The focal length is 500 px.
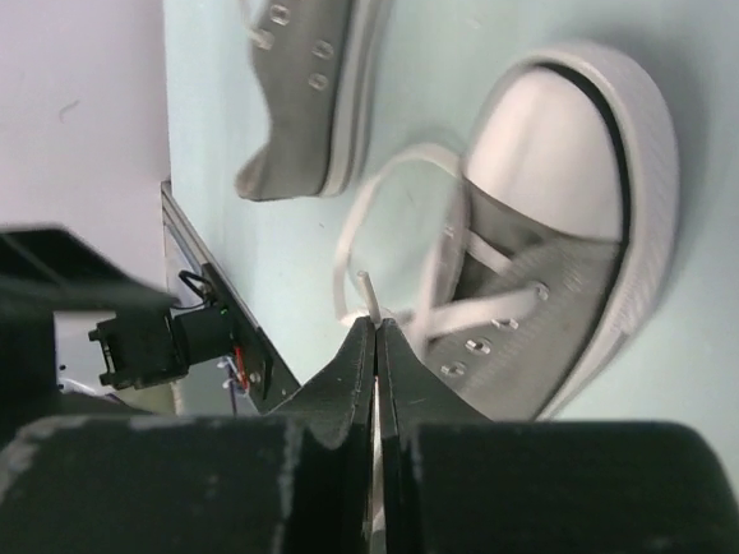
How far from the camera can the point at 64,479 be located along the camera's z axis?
33 millimetres

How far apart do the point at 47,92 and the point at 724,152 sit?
73.2 cm

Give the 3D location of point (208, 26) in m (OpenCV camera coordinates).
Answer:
(-0.165, -0.258, 0.509)

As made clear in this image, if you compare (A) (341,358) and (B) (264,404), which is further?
(B) (264,404)

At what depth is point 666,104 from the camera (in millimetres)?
174

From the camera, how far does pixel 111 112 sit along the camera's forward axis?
0.686 metres

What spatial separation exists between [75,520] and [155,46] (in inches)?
29.89

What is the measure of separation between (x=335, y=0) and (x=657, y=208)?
192 millimetres

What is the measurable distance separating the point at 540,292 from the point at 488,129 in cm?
6.6

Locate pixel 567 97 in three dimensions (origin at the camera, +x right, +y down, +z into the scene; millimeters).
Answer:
(67, -60, 165)

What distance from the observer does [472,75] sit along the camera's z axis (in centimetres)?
24.3

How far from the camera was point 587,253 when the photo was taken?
17.7 centimetres

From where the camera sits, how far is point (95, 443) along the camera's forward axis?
34 millimetres

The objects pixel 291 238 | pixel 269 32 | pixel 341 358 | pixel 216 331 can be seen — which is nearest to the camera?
pixel 341 358

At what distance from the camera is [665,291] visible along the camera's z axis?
18.9cm

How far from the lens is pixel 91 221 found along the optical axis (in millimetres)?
762

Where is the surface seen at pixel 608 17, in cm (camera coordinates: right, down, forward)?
(9.0, -9.8, 18.3)

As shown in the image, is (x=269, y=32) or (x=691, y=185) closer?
(x=691, y=185)

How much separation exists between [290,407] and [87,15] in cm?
70.7

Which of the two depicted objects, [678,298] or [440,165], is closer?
[678,298]

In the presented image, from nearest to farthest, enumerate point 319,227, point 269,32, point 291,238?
point 269,32
point 319,227
point 291,238

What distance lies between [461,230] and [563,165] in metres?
0.051

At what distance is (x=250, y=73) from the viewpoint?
17.79 inches
